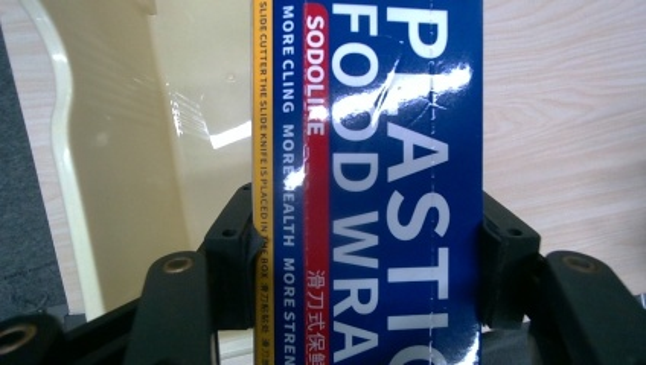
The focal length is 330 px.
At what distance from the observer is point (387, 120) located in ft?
0.235

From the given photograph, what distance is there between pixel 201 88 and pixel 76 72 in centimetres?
14.1

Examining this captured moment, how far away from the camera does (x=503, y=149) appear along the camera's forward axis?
1.246ft

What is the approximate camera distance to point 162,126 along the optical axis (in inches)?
12.46

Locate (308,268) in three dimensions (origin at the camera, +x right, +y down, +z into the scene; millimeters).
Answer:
(-3, 19, 72)

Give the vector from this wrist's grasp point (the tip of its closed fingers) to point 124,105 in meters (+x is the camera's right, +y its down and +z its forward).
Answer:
(-0.161, -0.066, 0.136)

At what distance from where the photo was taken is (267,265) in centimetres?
7.2

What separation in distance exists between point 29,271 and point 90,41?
90.0cm

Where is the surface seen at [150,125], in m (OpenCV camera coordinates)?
(-0.152, -0.051, 0.290)

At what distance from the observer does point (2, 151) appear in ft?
2.644

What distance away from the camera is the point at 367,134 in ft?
0.235

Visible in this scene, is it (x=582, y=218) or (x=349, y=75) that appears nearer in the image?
(x=349, y=75)

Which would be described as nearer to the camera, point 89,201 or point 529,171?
point 89,201

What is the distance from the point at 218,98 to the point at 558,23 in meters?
0.393

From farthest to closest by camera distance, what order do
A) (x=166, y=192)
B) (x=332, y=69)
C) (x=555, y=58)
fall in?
(x=555, y=58), (x=166, y=192), (x=332, y=69)

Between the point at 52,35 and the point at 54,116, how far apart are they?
0.156 feet

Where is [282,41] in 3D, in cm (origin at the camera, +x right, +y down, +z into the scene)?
(-0.9, -3.0, 7.0)

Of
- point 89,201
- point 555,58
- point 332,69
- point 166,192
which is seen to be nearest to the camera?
point 332,69

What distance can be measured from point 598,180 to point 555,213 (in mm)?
70

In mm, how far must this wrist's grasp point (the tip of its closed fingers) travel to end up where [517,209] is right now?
351

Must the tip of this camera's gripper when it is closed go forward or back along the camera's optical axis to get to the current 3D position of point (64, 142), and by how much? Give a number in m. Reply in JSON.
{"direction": "forward", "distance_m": 0.065}

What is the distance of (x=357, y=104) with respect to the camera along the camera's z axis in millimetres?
71

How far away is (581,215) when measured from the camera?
401 millimetres

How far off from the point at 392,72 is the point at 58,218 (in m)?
0.368

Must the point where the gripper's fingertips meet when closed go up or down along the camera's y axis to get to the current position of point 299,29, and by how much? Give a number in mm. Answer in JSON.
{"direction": "up", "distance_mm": 40}

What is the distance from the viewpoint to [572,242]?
0.402 m

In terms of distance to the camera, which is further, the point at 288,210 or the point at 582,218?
the point at 582,218
